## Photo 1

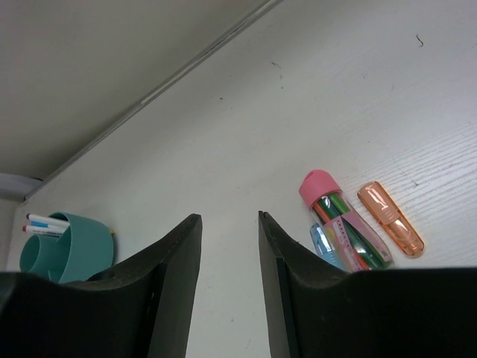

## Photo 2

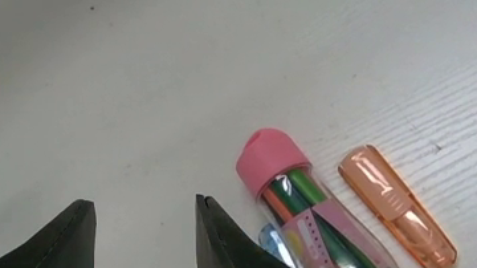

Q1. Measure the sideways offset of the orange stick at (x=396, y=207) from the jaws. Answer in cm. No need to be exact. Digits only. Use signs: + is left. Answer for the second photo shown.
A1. -14

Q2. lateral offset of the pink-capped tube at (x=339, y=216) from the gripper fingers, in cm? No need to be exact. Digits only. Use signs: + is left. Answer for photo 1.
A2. -11

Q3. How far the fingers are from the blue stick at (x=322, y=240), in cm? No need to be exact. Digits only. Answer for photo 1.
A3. 21

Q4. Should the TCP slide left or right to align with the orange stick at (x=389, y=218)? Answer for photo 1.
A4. right

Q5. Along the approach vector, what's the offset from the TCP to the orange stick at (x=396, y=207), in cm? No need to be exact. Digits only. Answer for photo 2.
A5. 8

